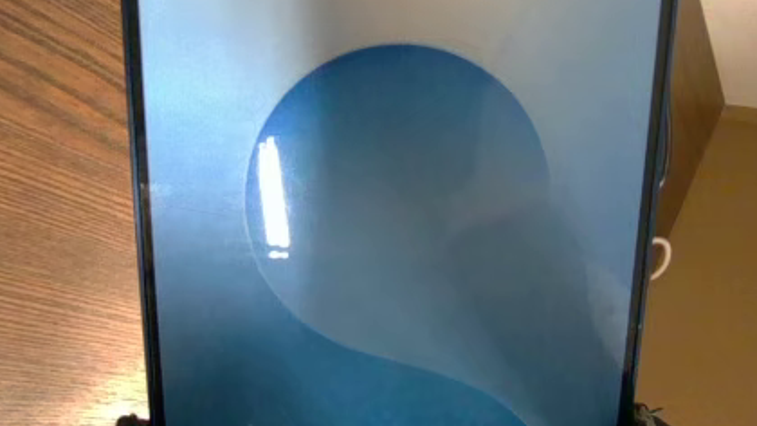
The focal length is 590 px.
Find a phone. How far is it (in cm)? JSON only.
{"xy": [399, 71], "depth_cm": 8.2}
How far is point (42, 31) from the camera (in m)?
0.210
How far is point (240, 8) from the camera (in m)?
0.077
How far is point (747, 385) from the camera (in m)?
0.726
